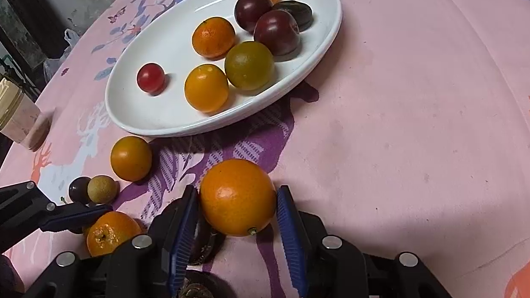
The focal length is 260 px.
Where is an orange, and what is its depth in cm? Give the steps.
Position in the image: (237, 194)
Endpoints: (228, 159), (247, 235)
Apparent span = √((247 - 228)² + (235 - 159)²) = 78 px
True span ≈ 3.7 cm
Depth = focal length × true span / apparent span = 260 × 3.7 / 78 = 12.3 cm
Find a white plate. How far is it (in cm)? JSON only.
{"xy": [164, 43], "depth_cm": 32.2}
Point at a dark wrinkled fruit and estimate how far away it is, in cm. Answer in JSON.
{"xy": [301, 12], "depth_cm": 22.1}
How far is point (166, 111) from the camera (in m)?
0.24
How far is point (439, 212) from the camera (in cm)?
10.2
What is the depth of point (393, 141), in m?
0.14
